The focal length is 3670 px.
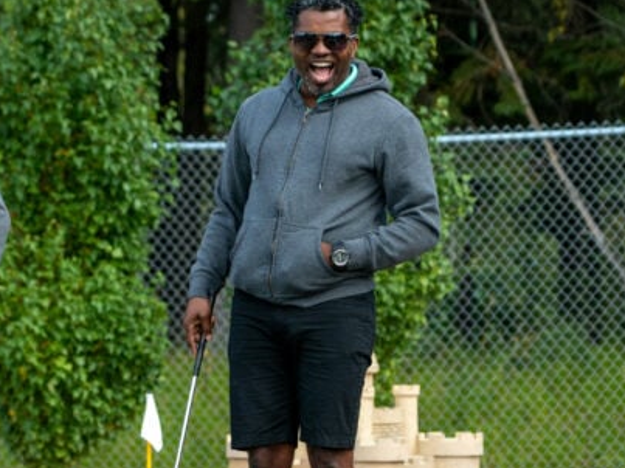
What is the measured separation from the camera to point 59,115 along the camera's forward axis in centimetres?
1802

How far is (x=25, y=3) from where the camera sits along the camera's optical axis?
18428 mm

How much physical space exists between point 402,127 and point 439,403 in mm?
11027

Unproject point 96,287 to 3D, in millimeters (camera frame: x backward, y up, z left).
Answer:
(-18040, -263, 1061)

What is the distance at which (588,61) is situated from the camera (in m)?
33.4

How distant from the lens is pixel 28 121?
1833 cm

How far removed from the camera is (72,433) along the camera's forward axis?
708 inches

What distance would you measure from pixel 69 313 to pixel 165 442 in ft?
11.5

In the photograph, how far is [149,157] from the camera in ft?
61.2

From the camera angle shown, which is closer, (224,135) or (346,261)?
(346,261)

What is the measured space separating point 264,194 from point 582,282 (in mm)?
10766

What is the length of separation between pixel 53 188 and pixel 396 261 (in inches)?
334

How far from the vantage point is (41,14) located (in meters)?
18.3

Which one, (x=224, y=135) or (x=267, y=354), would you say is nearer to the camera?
(x=267, y=354)

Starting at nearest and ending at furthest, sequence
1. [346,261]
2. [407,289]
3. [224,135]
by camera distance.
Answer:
[346,261]
[407,289]
[224,135]

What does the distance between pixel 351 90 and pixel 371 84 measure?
0.11m

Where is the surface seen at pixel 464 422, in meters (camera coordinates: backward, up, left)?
(-21.19, -1.09, -0.88)

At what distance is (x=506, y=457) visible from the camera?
20.8 meters

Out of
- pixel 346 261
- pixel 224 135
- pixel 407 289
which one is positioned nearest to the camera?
pixel 346 261

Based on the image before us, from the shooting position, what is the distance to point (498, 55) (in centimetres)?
3493

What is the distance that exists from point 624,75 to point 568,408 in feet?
35.2

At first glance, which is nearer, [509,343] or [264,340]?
[264,340]

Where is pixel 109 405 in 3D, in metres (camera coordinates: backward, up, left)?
(-18.13, -0.85, 1.00)
